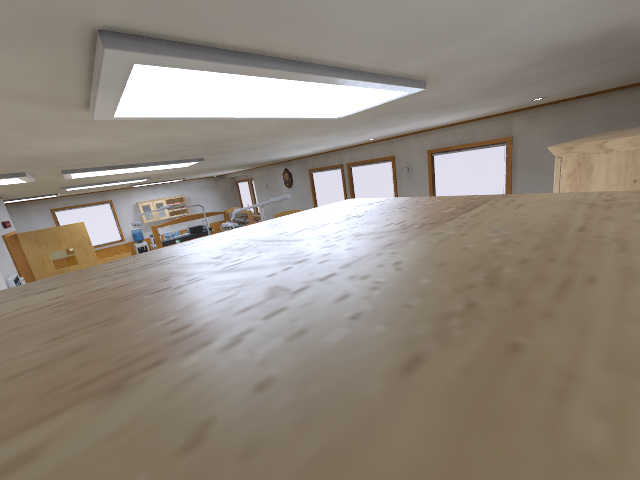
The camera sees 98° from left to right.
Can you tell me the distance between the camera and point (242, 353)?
3.03 inches

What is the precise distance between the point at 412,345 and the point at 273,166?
736.2 cm

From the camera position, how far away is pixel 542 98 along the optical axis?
250.6 cm

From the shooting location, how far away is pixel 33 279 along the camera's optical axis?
4.534 m

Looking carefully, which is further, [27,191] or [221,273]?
[27,191]

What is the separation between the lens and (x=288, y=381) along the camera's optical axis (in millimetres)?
64

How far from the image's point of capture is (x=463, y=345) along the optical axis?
0.067 meters

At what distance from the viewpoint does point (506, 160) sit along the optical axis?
3.406 metres

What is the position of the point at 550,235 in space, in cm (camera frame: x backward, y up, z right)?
(-13.1, 0.2, 10.9)

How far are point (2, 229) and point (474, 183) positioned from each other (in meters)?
6.437

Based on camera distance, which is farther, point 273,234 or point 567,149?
point 567,149

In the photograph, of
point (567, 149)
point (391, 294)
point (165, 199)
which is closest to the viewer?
point (391, 294)

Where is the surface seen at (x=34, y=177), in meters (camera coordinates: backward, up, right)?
(-2.614, 0.587, -2.682)

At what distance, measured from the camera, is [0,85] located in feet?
2.318

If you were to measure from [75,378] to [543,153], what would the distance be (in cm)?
403.4

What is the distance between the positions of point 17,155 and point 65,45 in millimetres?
1519

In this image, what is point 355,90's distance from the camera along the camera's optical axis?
1125 millimetres

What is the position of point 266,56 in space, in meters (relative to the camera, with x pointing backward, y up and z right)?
(-0.767, 0.506, -0.147)

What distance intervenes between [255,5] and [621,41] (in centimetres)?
153.7

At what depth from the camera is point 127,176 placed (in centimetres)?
413.3

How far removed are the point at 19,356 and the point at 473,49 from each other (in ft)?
4.244

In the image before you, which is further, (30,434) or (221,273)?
(221,273)

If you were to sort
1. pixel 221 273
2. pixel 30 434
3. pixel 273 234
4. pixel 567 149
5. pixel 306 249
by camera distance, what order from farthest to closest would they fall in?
pixel 567 149 > pixel 273 234 > pixel 306 249 > pixel 221 273 > pixel 30 434
